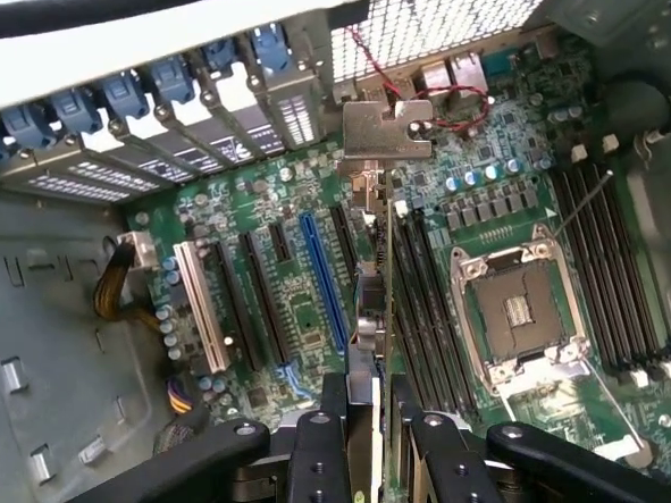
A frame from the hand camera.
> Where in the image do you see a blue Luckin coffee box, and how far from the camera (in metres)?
There isn't a blue Luckin coffee box in this view.
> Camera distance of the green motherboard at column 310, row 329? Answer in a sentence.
The green motherboard at column 310, row 329 sits 0.295 metres from the camera.
